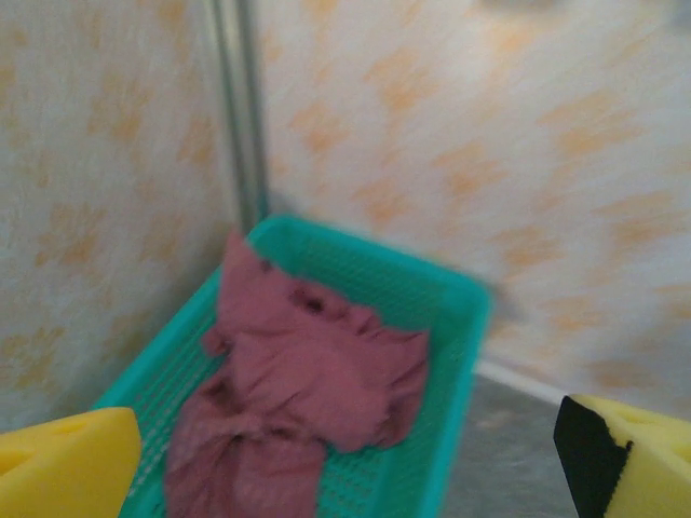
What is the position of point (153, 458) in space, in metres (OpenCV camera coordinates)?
(-0.170, 0.180, 0.383)

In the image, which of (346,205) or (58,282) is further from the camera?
(346,205)

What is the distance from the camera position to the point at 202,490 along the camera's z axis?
0.376 metres

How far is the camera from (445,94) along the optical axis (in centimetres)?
33.3

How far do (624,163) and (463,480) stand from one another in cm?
31.0

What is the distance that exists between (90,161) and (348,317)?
0.957ft

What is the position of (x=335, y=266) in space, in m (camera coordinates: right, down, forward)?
(-0.006, 0.007, 0.488)

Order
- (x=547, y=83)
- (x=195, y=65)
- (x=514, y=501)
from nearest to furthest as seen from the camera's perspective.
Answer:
(x=547, y=83) < (x=195, y=65) < (x=514, y=501)

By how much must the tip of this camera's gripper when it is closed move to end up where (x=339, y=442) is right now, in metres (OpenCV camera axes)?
(-0.002, 0.132, 0.292)

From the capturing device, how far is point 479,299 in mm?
418

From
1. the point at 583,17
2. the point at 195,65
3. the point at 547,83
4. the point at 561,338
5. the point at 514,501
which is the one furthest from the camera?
the point at 561,338

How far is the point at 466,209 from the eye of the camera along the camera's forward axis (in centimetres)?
39.5

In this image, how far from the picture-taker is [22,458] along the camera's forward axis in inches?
2.78

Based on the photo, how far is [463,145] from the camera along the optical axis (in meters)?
0.354

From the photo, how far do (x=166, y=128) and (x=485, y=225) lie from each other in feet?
0.963

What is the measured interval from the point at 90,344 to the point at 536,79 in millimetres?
401

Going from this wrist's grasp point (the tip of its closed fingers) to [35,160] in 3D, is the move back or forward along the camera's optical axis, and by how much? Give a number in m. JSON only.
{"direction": "forward", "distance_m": 0.167}

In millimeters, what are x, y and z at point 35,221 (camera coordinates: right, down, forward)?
(-198, -25, 272)

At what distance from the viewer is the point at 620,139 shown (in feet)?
0.990

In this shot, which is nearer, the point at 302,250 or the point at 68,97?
the point at 68,97

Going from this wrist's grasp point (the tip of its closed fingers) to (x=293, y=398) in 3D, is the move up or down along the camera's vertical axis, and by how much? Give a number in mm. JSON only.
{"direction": "down", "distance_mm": 92}

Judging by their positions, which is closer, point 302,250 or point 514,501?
point 514,501

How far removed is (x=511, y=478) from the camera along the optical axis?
1.326 feet

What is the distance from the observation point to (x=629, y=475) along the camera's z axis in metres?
0.071

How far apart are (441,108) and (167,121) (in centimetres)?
22.4

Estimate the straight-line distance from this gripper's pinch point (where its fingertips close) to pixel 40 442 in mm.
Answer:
57

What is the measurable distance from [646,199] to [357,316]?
0.287 m
